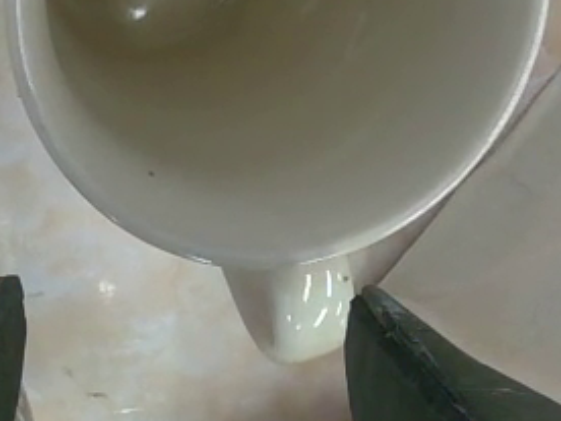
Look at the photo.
* **the surface at (200, 371) camera range:** 13.1 inches
* **the surface at (43, 236) observed depth:** 11.5 inches
* **nearest to cam (the surface at (224, 96)|the surface at (131, 381)):** the surface at (224, 96)
